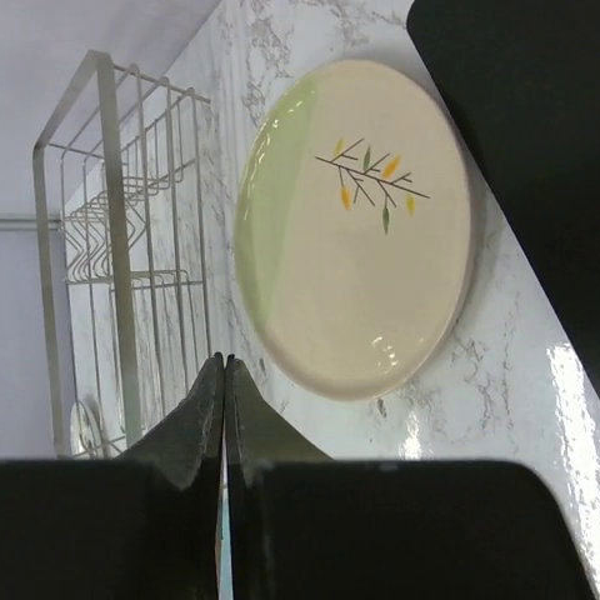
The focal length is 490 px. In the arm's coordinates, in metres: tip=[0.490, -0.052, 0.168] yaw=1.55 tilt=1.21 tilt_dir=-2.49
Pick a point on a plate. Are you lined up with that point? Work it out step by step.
Plate: at (353, 215)
Going straight down, the gripper lands at: (507, 335)
Gap right in the picture ~ -0.095 m
Gap up in the picture ~ 0.066 m
Picture right, in the arm's axes = (cos(yaw), sin(yaw)) = (cos(1.55), sin(1.55)) = (0.021, 1.000)
Picture up, in the arm's axes = (-sin(yaw), cos(yaw)) = (-1.000, 0.021)
Move = gap right * picture right + gap up * picture up = -0.095 * (0.021, 1.000) + 0.066 * (-1.000, 0.021) = (-0.068, -0.094) m
New position = tip + move = (0.490, -0.052) + (-0.068, -0.094) = (0.422, -0.146) m
Length of the move = sqrt((-0.068)**2 + (-0.094)**2) = 0.116 m
Lined up (within 0.02 m)? 0.116 >= 0.02, so no
